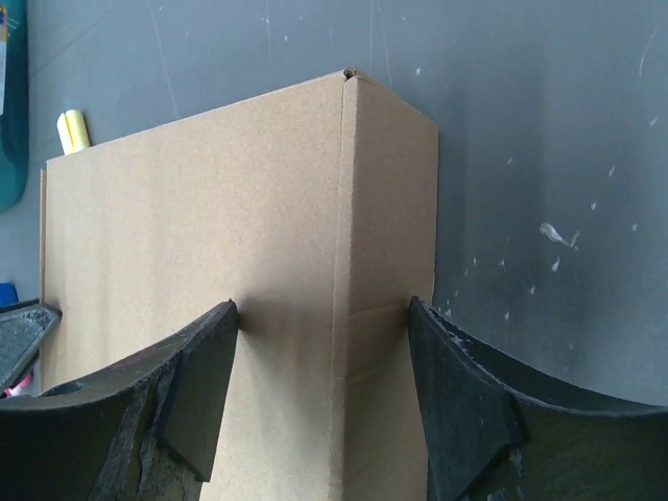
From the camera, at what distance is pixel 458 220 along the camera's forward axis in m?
0.161

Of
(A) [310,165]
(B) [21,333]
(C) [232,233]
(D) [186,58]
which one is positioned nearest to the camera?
(A) [310,165]

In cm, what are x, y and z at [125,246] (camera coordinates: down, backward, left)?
(-0.4, -20.2, 10.3)

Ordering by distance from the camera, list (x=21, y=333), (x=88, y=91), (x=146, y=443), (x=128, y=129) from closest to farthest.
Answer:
(x=146, y=443) < (x=21, y=333) < (x=128, y=129) < (x=88, y=91)

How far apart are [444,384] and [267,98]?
10.8 centimetres

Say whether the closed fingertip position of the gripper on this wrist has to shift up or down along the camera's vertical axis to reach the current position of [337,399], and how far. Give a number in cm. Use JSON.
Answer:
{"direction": "down", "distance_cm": 2.2}

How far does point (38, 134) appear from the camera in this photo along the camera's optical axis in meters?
0.457

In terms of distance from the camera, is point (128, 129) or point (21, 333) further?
point (128, 129)

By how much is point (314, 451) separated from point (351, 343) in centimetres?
3.6

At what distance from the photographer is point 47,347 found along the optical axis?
10.64 inches

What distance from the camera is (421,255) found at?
0.153 metres

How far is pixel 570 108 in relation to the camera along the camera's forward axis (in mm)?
137

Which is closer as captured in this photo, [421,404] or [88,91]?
[421,404]

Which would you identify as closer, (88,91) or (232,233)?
(232,233)

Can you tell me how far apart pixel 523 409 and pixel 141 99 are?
34.0 cm

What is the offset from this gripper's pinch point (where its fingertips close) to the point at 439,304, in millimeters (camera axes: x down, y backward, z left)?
(0, -17, -47)

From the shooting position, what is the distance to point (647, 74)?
124mm

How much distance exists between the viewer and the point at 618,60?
0.423 ft

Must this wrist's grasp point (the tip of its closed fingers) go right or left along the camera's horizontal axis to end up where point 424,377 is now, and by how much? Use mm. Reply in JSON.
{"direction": "right", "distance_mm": 31}

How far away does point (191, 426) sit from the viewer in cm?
9.8

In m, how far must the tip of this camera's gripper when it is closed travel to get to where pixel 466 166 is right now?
0.078

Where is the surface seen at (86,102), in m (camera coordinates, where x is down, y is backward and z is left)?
(-0.141, -0.377, 0.231)

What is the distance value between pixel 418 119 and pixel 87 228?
0.194 meters

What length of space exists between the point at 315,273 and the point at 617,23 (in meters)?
0.125

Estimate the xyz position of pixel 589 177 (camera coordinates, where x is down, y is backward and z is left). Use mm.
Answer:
(-25, -134, -84)

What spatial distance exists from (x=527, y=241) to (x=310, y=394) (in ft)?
0.303

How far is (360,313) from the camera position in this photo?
0.401ft
